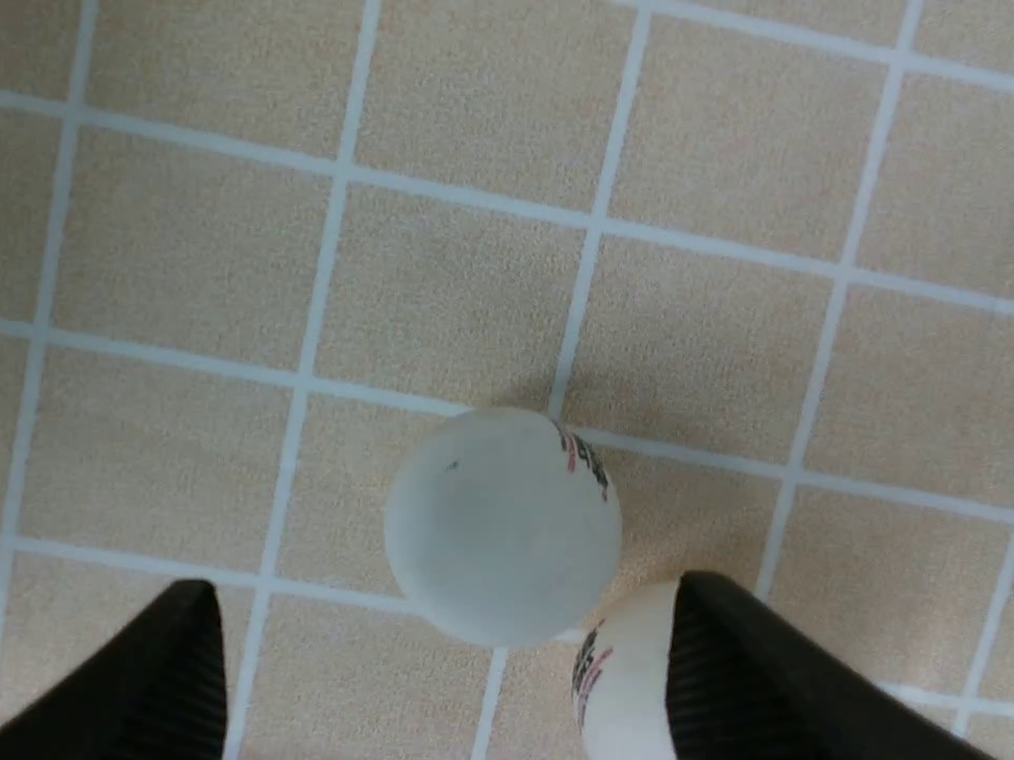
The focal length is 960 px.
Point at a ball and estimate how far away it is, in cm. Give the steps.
Position in the image: (502, 518)
Edge pixels: (503, 407), (503, 645)
Size in the image = 645 - 407 = 238 px
Actual size ≈ 3.8 cm
Depth = focal length × actual size / size in the image = 960 × 3.8 / 238 = 15.3 cm
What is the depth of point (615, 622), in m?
0.166
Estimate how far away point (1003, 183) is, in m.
0.178
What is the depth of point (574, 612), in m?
0.151
